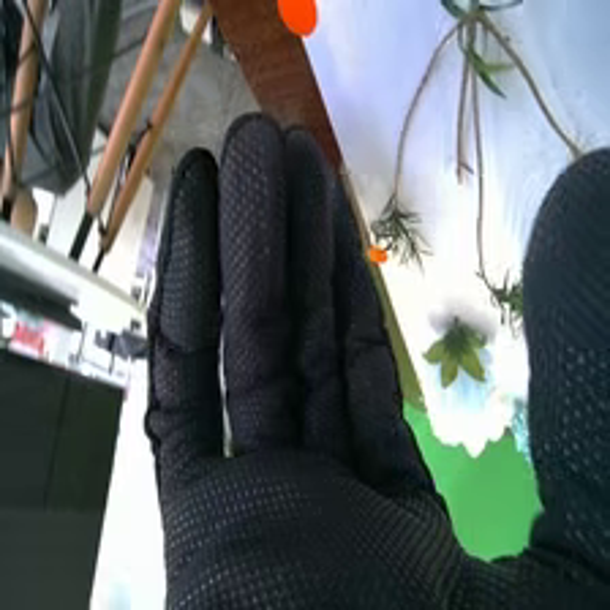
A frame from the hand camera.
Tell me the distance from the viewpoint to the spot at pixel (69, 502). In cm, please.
53 cm
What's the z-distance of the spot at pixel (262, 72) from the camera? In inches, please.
5 in
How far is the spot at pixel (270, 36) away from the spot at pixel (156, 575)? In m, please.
3.11 m
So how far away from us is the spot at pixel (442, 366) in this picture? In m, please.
0.21 m
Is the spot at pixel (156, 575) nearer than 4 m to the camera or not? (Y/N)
Y
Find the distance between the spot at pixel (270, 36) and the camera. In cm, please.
11 cm
